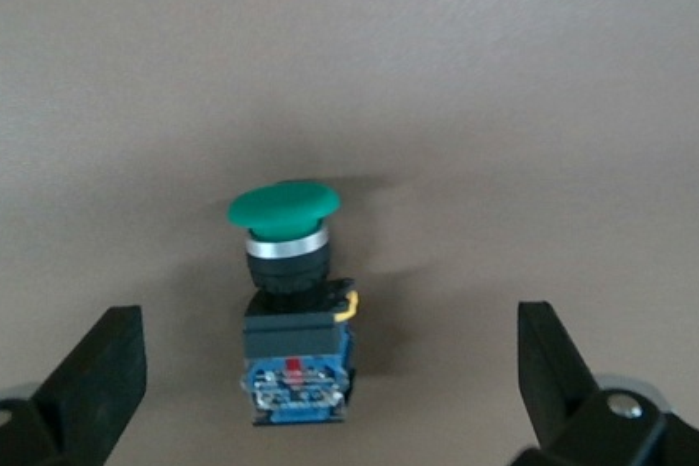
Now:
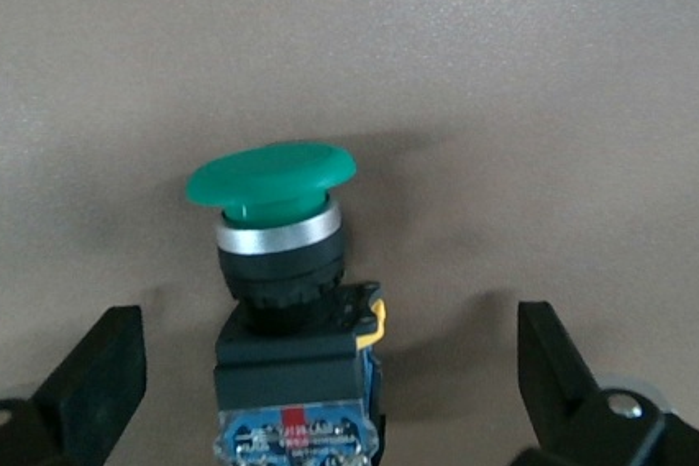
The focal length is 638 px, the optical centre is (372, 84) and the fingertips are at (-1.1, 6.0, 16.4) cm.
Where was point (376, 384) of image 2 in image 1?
[349, 346]
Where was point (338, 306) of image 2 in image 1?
[325, 293]
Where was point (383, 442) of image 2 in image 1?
[352, 384]
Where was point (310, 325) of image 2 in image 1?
[305, 305]
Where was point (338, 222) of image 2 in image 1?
[326, 238]
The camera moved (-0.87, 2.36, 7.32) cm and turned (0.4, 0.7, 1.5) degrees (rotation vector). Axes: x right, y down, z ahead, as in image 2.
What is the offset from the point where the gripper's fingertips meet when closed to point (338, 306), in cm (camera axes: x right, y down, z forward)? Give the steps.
Match in image 1: (325, 293)
Lens distortion: small, but the point shifts too little to triangulate reliably
Depth ≈ 14.9 cm
Right of the camera = (x − centre x) × depth ÷ focal length = (338 − 372) × 14.9 ÷ 638 = -0.8 cm
Down from the camera = (y − centre y) × depth ÷ focal length = (306 − 84) × 14.9 ÷ 638 = 5.2 cm
From the fingertips = (right, down, depth) − fingertips = (-0.8, 5.2, 14.9) − (-1.1, 6.0, 16.4) = (0.3, -0.8, -1.5) cm
Between the fingers? yes
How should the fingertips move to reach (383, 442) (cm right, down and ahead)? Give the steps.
Match in image 1: (352, 384)
Lens distortion: small
With the camera's turn undone = (352, 384) rotated by (-0.4, -0.7, -1.5) degrees = (352, 390)
Parallax in y = 390 − 442 = -52 px
Pixels from centre = 390 − 84 = 306 px
Depth = (focal length × move down − pixels from centre × move ahead) ÷ parallax = (638 × 2.36 − 306 × 7.32) ÷ (-52) = (1505.68 − 2239.92) ÷ (-52) = -734.24 ÷ (-52) = 14.1 cm
Right of the camera = (x − centre x) × depth ÷ focal length = (383 − 372) × 14.1 ÷ 638 = 0.2 cm
Down from the camera = (y − centre y) × depth ÷ focal length = (442 − 84) × 14.1 ÷ 638 = 7.9 cm
From the fingertips = (right, down, depth) − fingertips = (0.2, 7.9, 14.1) − (-1.1, 6.0, 16.4) = (1.3, 1.9, -2.3) cm
Between the fingers? maybe
